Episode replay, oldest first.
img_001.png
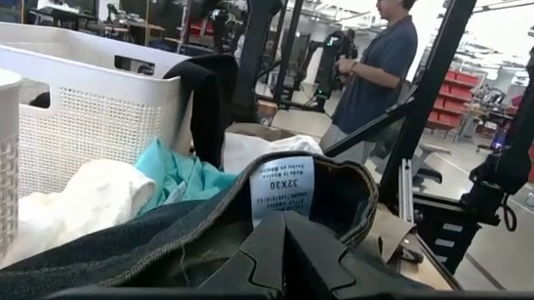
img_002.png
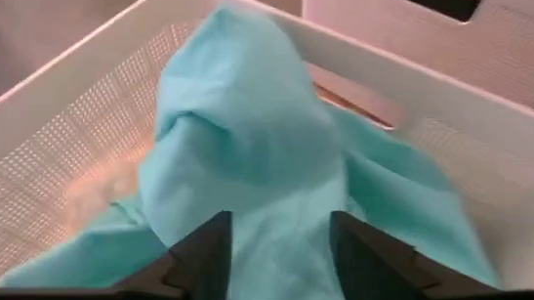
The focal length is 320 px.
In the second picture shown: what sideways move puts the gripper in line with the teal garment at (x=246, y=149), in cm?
1.6 centimeters to the left
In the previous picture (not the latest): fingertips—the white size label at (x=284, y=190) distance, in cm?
4.3 centimeters
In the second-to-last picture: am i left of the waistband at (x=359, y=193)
yep
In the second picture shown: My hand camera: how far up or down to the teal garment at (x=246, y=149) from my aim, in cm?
1.0 centimeters up
